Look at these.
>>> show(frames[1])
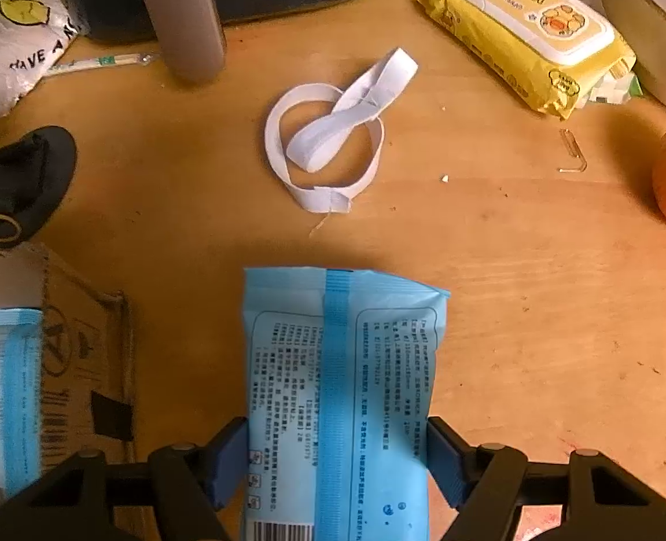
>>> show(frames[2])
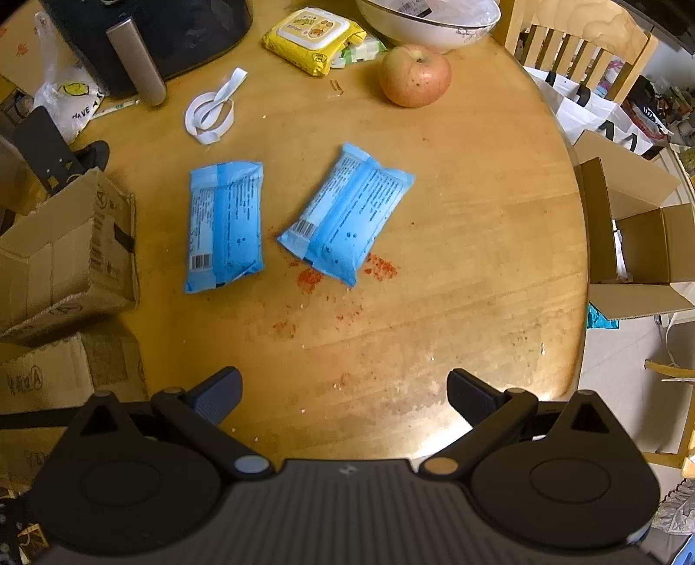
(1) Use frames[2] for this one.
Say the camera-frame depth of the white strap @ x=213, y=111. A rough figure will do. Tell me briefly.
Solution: About 31cm from the camera.
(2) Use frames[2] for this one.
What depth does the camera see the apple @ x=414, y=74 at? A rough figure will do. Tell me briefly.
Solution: I'd estimate 26cm.
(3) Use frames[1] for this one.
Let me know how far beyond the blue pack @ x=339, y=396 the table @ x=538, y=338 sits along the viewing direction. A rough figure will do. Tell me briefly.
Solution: It's 6cm deeper.
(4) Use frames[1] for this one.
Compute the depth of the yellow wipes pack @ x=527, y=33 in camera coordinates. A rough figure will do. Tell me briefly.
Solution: The camera is 21cm from the yellow wipes pack @ x=527, y=33.
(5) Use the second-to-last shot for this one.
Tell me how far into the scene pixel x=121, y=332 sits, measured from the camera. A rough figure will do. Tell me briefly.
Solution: Depth: 19cm.
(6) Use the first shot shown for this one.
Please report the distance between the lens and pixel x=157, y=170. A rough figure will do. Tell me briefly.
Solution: Estimated at 23cm.
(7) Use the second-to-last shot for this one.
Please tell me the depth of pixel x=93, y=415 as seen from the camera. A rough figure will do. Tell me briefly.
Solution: Somewhere near 15cm.
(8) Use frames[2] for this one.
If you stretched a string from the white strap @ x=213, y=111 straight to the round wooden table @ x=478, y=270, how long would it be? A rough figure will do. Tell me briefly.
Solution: 33cm or so.
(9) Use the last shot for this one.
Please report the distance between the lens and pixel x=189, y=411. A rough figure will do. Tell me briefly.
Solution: 7cm from the camera.
